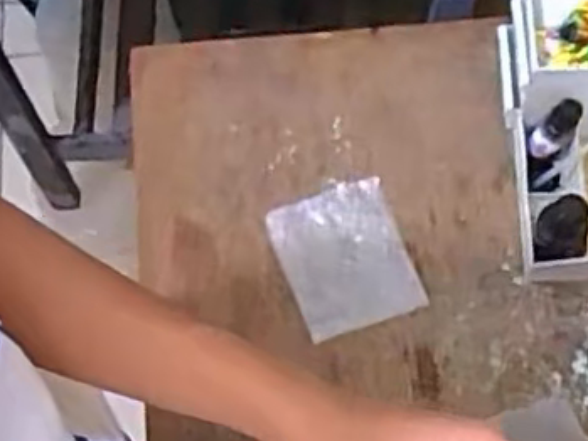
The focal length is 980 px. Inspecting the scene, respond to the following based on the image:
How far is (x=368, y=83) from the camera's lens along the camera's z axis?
0.860 m

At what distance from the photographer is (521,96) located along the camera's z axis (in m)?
0.796

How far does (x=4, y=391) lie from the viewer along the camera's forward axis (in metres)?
0.408

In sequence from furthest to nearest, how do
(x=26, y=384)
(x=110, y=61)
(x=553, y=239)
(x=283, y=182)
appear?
(x=110, y=61), (x=283, y=182), (x=553, y=239), (x=26, y=384)

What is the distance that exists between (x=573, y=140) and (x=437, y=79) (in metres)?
0.134

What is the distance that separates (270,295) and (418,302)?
0.121 meters

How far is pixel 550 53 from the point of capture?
776 mm

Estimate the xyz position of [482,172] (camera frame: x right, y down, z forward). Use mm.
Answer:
(161, -41, 827)

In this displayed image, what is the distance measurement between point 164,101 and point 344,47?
6.54 inches

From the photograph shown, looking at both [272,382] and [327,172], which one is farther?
[327,172]

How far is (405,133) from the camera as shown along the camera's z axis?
84.6cm

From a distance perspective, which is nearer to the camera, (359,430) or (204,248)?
(359,430)

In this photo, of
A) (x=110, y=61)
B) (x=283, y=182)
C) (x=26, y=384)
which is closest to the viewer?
(x=26, y=384)

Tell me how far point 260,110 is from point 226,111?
0.096 feet

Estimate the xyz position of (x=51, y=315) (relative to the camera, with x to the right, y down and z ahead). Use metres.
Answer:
(-0.115, 0.045, 0.468)

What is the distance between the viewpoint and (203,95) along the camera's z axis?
86.7cm

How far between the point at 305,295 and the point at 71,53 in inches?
34.98

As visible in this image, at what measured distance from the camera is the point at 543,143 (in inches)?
31.80

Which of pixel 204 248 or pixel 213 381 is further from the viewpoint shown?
pixel 204 248

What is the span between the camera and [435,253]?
2.643ft

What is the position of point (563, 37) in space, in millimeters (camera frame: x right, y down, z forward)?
(217, -147, 782)

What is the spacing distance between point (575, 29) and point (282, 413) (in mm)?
476

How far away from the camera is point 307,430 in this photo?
44.2 centimetres
